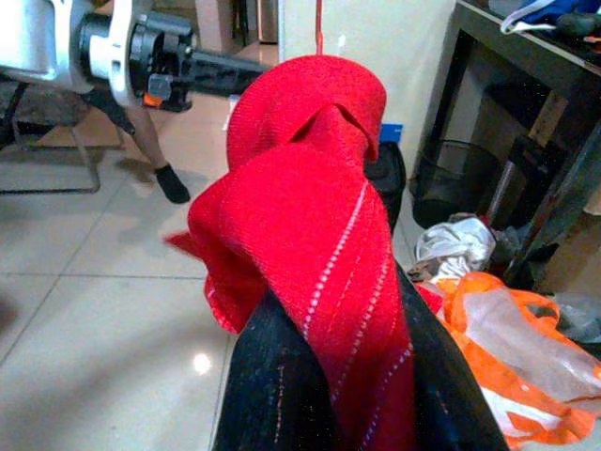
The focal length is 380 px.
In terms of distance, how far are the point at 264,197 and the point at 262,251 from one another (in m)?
0.01

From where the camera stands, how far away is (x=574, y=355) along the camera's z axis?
2.245 ft

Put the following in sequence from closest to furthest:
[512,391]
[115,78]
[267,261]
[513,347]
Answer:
[267,261] → [115,78] → [512,391] → [513,347]

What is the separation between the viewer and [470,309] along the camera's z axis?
791 mm

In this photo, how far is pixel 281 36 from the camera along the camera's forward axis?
1245mm

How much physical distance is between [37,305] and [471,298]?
120.1 centimetres

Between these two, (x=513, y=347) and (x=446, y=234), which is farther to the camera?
(x=446, y=234)

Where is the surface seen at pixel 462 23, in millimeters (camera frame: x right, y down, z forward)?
(480, -579, 1104)

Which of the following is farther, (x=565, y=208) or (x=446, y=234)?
(x=446, y=234)

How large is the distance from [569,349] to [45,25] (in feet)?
2.86

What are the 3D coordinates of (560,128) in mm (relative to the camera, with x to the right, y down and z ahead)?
(511, -181, 734)

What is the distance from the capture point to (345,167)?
72mm

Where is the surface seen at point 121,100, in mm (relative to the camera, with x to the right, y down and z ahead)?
(-126, -86, 266)

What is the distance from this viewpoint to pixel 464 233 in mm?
1055

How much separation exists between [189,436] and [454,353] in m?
0.94

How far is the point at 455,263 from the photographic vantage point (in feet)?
3.40

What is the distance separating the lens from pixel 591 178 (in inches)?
28.98

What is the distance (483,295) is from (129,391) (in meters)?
0.85

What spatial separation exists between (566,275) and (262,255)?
3.401ft

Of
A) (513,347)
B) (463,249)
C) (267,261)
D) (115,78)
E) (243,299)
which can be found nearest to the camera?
(267,261)

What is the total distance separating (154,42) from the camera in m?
0.25

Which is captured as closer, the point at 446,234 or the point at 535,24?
the point at 535,24

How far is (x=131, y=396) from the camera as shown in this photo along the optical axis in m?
0.91
